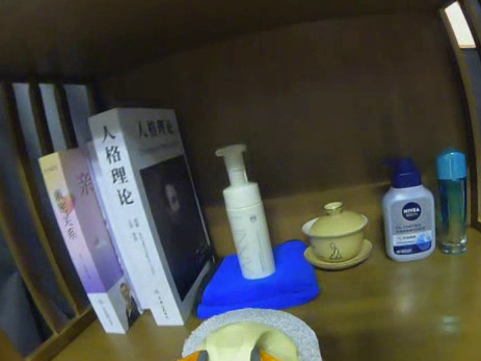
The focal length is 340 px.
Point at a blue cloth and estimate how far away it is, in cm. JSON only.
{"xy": [284, 290], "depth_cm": 35.6}
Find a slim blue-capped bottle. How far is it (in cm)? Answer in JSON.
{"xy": [450, 165], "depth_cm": 33.1}
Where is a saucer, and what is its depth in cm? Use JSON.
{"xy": [367, 246], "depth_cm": 41.9}
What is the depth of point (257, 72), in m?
0.43
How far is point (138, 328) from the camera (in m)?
0.36
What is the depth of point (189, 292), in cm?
38.2
